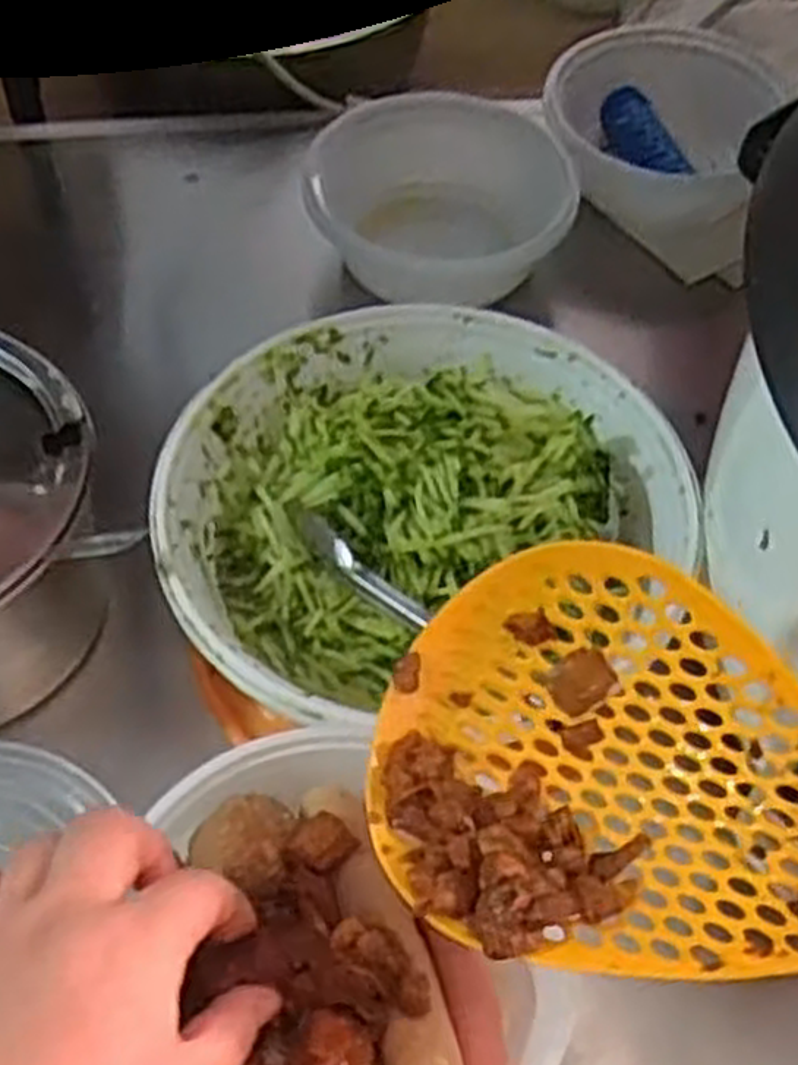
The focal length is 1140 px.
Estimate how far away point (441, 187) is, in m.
0.717
